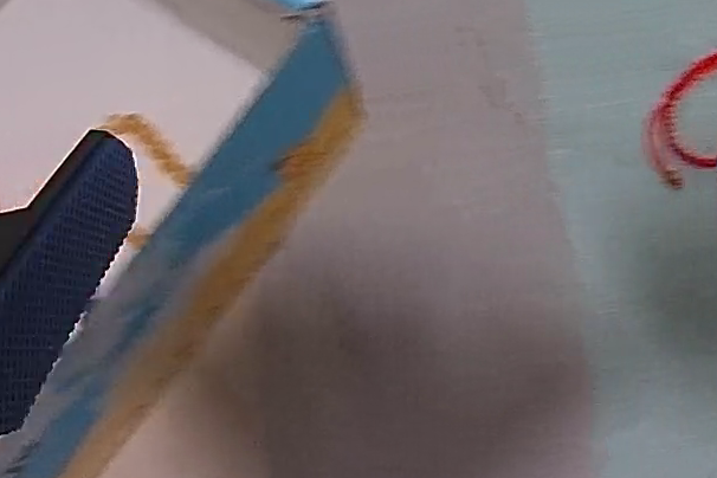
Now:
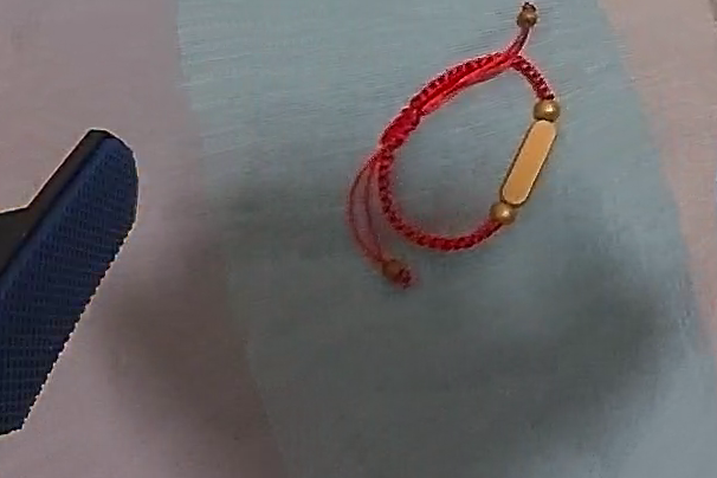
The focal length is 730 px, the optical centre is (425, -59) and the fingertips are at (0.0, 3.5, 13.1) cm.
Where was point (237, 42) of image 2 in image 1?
[567, 23]
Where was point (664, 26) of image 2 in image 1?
out of view
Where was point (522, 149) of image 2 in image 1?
out of view
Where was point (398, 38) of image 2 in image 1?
[672, 31]
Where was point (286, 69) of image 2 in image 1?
[602, 44]
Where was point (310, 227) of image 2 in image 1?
[617, 146]
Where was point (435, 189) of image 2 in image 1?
[699, 130]
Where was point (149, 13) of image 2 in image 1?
out of view
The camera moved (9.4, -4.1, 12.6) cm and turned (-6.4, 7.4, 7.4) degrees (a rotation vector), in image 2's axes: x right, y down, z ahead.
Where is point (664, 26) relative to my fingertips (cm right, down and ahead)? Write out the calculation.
Same point in image 1: out of view, so can't triangulate
Depth ≈ 25.0 cm
Right of the camera ≈ 8.5 cm
Down from the camera ≈ 3.0 cm
From the fingertips = (right, down, depth) - fingertips = (8.5, 3.0, 25.0) - (0.0, 3.5, 13.1) = (8.5, -0.5, 11.9) cm
Would closing now pinch that exact spot? no
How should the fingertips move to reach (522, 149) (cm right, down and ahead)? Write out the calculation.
Same point in image 1: out of view, so can't triangulate
Depth ≈ 22.5 cm
Right of the camera ≈ 3.1 cm
Down from the camera ≈ 6.6 cm
From the fingertips = (right, down, depth) - fingertips = (3.1, 6.6, 22.5) - (0.0, 3.5, 13.1) = (3.1, 3.1, 9.4) cm
Would closing now pinch that exact spot? no
